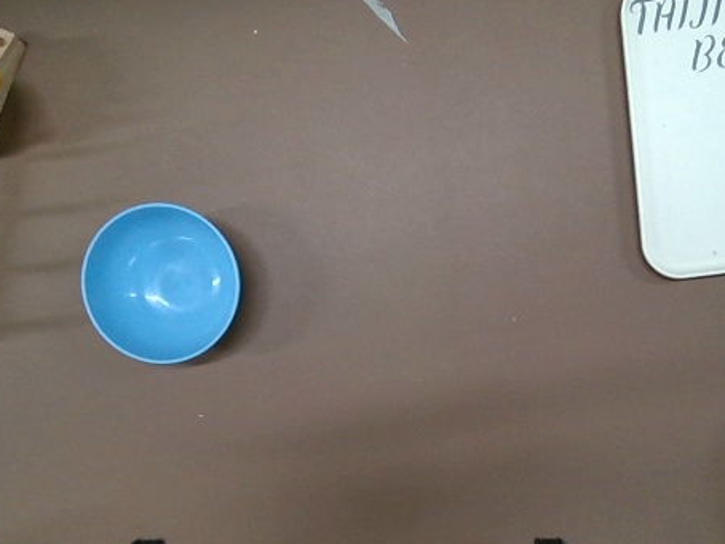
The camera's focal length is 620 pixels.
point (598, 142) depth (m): 0.547
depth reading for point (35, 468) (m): 0.587
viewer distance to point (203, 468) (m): 0.574
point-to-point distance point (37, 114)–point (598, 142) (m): 0.508
